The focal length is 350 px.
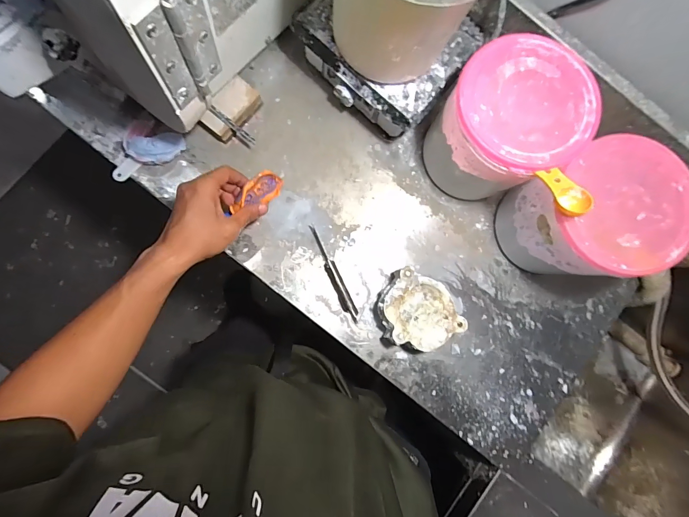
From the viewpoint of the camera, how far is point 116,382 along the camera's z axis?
0.353 m

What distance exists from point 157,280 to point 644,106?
0.644m

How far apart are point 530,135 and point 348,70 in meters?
0.234

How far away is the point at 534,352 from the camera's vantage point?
0.527 m

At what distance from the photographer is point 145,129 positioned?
48.6cm

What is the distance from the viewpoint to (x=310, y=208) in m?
0.515

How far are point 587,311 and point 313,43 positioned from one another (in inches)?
21.94

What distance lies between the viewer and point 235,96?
490 mm

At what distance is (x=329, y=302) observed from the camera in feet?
1.669

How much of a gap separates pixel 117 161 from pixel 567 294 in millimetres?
703

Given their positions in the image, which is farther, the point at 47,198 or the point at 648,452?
the point at 47,198

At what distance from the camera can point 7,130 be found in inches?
59.62

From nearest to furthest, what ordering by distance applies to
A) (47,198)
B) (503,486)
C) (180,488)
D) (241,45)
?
(180,488) < (241,45) < (503,486) < (47,198)

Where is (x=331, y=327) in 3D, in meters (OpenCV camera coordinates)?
(-0.019, 0.101, 0.505)

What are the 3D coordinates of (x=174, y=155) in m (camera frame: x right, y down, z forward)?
(-0.242, -0.146, 0.490)

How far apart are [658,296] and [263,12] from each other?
0.718 meters

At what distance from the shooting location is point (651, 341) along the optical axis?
0.632 metres

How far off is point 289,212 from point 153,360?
3.643ft

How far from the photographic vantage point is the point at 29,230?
1268 mm

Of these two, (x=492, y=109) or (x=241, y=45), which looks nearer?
(x=492, y=109)

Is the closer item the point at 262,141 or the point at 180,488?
the point at 180,488

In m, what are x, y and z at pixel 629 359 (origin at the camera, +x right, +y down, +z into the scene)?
(0.691, 0.244, 0.840)

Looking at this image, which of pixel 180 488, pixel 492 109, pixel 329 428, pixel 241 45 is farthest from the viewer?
pixel 241 45
